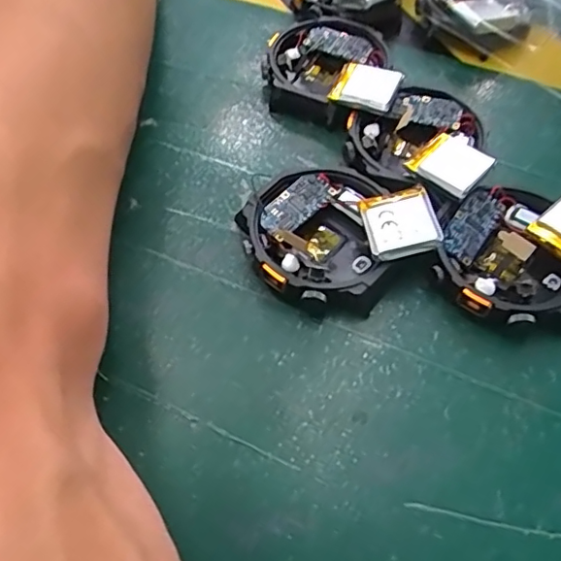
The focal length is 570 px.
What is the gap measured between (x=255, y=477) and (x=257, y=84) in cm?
15.3

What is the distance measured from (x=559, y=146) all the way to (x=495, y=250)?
70 millimetres

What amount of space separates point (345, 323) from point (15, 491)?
0.10 meters

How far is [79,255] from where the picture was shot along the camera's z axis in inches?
5.83

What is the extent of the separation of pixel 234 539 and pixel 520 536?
0.234 ft

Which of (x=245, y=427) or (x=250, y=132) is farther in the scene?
(x=250, y=132)

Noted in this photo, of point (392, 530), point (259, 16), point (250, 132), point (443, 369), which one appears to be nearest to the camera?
point (392, 530)

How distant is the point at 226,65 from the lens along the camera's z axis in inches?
9.51

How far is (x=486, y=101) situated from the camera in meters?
0.22

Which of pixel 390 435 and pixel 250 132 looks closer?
pixel 390 435

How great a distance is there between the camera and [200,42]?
253mm

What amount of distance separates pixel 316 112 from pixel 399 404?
11.6 cm

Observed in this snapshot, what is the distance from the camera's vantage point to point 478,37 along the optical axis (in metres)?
0.22

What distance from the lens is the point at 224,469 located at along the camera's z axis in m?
0.15

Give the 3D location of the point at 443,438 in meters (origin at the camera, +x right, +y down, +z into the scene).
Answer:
(0.044, 0.043, 0.155)

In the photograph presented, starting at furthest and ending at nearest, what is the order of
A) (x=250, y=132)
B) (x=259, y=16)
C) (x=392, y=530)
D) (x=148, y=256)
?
(x=259, y=16) → (x=250, y=132) → (x=148, y=256) → (x=392, y=530)

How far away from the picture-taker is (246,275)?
184mm

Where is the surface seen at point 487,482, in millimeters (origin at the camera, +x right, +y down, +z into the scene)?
(54, 53, 149)

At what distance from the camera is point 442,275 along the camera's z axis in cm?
17.1

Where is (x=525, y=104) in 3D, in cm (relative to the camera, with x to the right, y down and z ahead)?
(9.5, -6.9, 22.2)

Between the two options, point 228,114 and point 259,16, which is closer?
point 228,114

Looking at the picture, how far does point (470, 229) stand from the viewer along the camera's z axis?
18.0 cm
